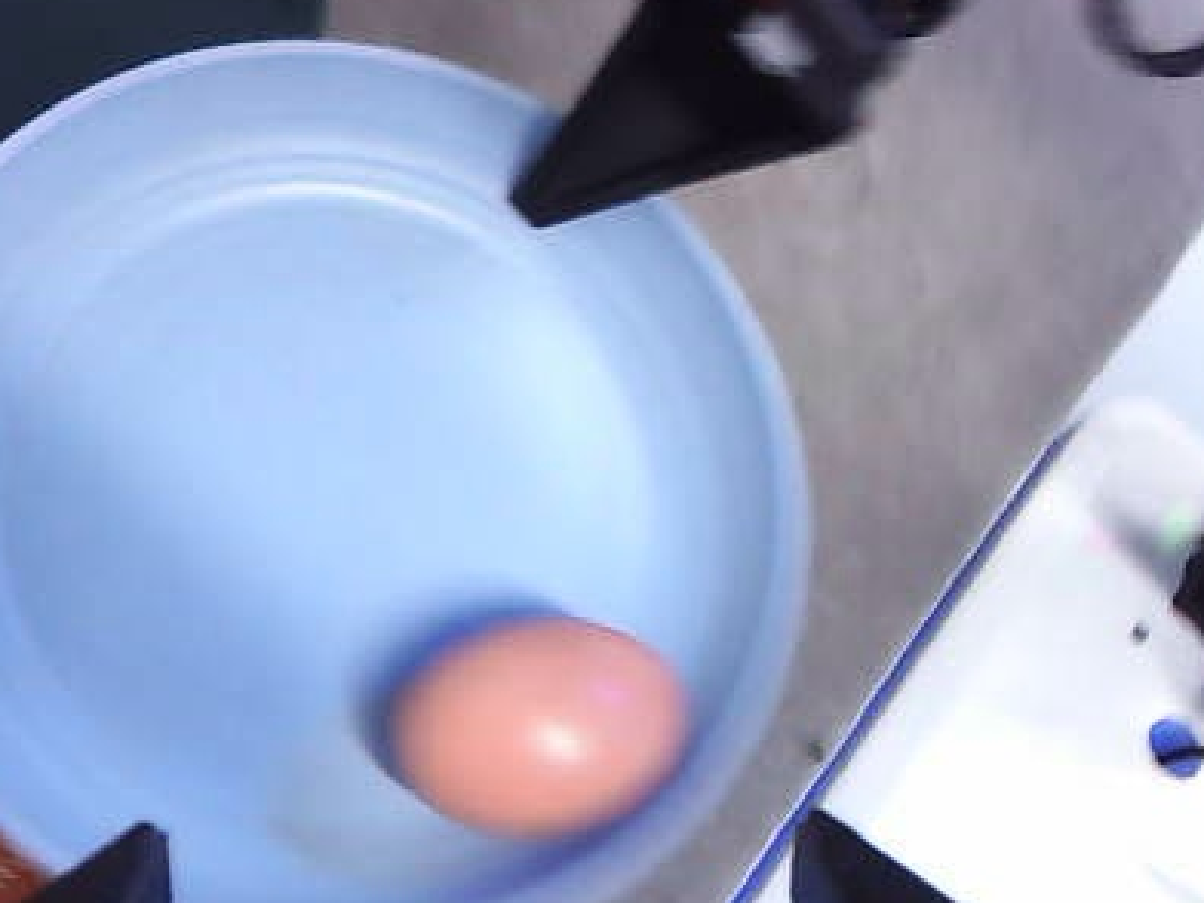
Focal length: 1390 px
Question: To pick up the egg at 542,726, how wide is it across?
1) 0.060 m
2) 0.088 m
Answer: 1

